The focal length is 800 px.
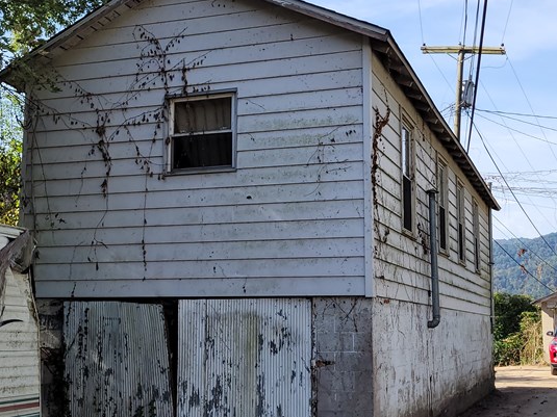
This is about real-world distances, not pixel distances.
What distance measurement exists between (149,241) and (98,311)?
43.3 inches

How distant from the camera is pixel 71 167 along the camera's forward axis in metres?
10.7

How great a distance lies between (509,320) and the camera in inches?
1507

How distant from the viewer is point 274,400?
9.22 m

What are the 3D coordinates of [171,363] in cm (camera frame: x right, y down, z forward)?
(-130, 188, 966)

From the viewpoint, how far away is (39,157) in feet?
35.7

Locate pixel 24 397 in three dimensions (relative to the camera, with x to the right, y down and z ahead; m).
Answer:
(-2.18, 1.63, 6.87)

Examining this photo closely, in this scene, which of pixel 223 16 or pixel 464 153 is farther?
pixel 464 153

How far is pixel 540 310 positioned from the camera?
35.9m

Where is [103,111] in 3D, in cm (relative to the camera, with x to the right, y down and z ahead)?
(-232, -128, 1061)

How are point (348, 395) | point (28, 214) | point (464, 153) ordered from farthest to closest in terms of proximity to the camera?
point (464, 153) → point (28, 214) → point (348, 395)

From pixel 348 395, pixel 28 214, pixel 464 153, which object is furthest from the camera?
pixel 464 153

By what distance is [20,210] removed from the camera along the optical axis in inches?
432

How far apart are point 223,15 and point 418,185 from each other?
435cm

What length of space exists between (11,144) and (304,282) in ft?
39.8

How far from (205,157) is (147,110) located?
3.32ft

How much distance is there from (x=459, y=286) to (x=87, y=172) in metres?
8.74

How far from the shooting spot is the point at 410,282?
1159 centimetres

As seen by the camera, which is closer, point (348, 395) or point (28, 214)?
point (348, 395)

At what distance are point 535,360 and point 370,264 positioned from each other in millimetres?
28669

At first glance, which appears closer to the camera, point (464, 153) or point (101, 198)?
point (101, 198)

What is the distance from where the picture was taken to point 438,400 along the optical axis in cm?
1335

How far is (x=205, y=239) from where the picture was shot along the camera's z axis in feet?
32.2
